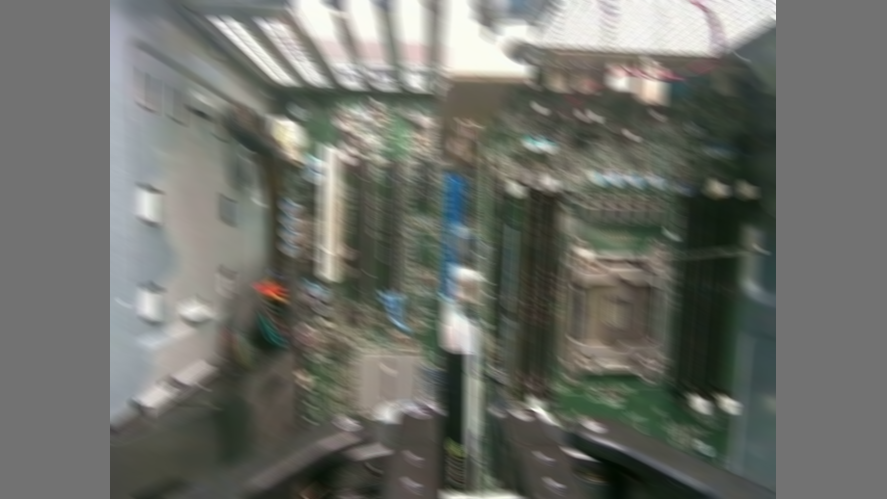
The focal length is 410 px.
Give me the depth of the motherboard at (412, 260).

28.1 centimetres.

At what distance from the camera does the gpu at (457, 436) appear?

12.0 centimetres.

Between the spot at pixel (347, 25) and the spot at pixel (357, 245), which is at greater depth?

The spot at pixel (357, 245).

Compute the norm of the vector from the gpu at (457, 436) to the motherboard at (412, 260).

17.0 centimetres.

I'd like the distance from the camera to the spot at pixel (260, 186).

25.9 centimetres.

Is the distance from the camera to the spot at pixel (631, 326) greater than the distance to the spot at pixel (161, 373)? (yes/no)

Yes.

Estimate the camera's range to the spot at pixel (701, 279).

28.6 centimetres.

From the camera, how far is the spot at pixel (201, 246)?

19.5 centimetres.

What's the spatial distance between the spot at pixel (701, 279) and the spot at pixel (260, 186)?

30.6 centimetres.

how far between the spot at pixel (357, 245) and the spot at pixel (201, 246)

9.9 centimetres.

